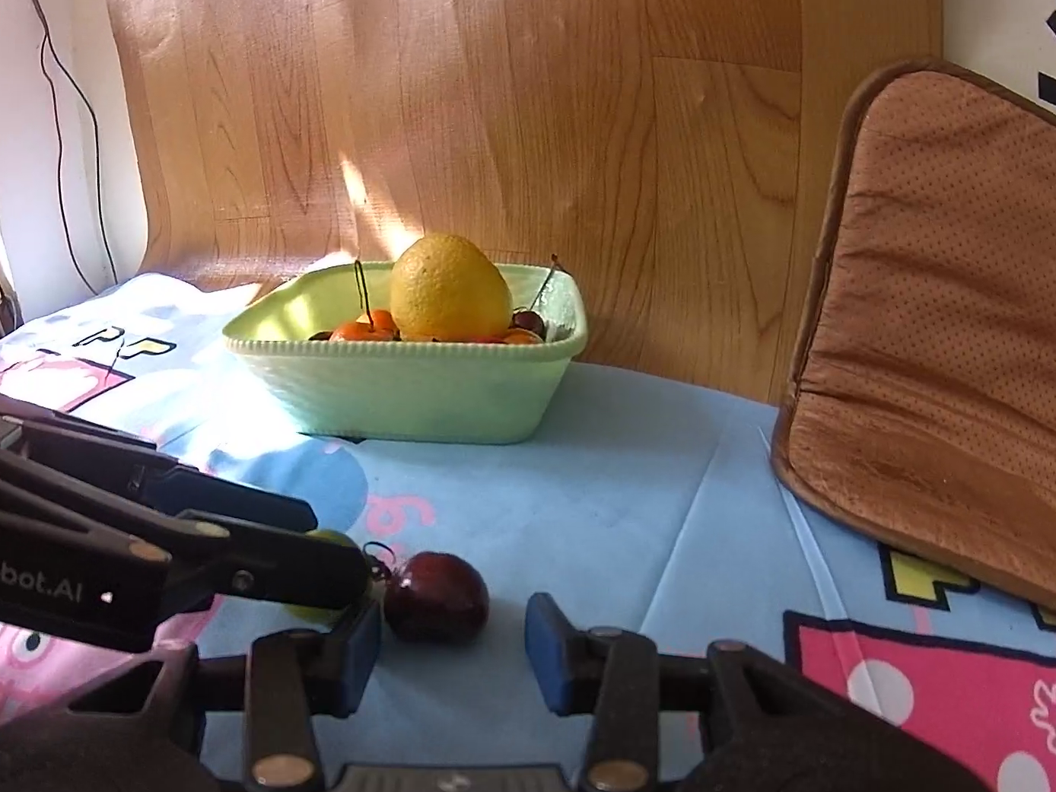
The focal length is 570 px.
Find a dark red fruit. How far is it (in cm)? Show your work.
Pixel: (435, 599)
Endpoints: (384, 597), (488, 597)
Size in the image = 488 - 384 = 104 px
Real size ≈ 2.9 cm
Depth = focal length · real size / size in the image = 570 · 2.9 / 104 = 15.9 cm
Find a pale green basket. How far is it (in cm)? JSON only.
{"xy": [440, 392], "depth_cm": 23.9}
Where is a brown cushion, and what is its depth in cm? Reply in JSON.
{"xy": [926, 424], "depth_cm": 24.6}
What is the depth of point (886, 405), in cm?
26.5
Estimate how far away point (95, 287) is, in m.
0.65
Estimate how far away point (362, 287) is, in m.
0.37
